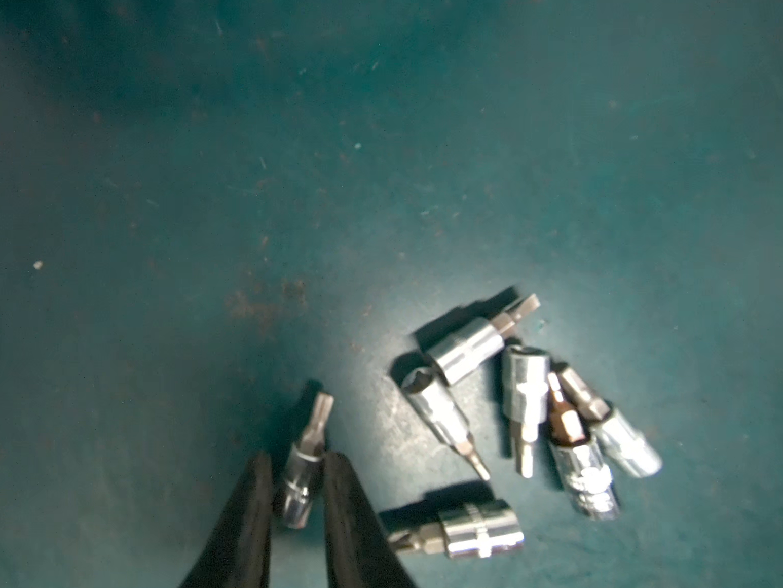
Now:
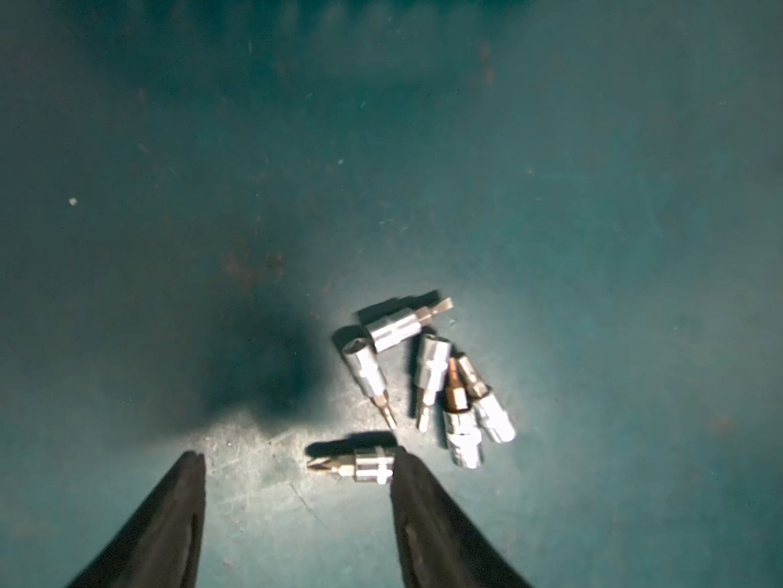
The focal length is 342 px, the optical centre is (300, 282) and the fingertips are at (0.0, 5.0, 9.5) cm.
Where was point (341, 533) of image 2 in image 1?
out of view
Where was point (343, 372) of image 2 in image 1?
[407, 415]
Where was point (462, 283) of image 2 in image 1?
[545, 270]
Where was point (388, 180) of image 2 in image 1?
[424, 156]
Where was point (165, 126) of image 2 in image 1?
[132, 149]
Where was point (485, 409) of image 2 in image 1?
[611, 434]
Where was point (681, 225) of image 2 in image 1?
out of view
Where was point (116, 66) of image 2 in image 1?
[60, 89]
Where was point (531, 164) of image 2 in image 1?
[614, 93]
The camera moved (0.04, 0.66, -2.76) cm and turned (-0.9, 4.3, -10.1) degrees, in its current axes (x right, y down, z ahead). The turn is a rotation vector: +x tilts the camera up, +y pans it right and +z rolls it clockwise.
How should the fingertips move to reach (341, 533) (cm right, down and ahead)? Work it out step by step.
Match in image 1: out of view, so can't triangulate
Depth by eye ≈ 13.2 cm
Right of the camera ≈ 1.6 cm
Down from the camera ≈ 9.1 cm
Offset = (right, down, depth) - fingertips = (1.6, 9.1, 13.2) - (0.0, 5.0, 9.5) = (1.6, 4.1, 3.7) cm
Between the fingers? no
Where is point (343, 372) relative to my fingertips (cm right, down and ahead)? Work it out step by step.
Match in image 1: (407, 415)
Lens distortion: small
Without the rotation = (407, 415) rotated by (0.9, -4.3, 10.1) degrees = (355, 421)
Shift in y = 421 - 372 = 49 px
Pixels from centre = 421 - 282 = 139 px
Depth = (focal length * move down - pixels from centre * move ahead) / shift = (342 * 0.66 - 139 * (-2.76)) / 49 = (225.72 - (-383.64)) / 49 = 609.36 / 49 = 12.4 cm
Right of the camera ≈ 1.6 cm
Down from the camera ≈ 3.1 cm
Offset = (right, down, depth) - fingertips = (1.6, 3.1, 12.4) - (0.0, 5.0, 9.5) = (1.6, -1.9, 2.9) cm
Between the fingers? no
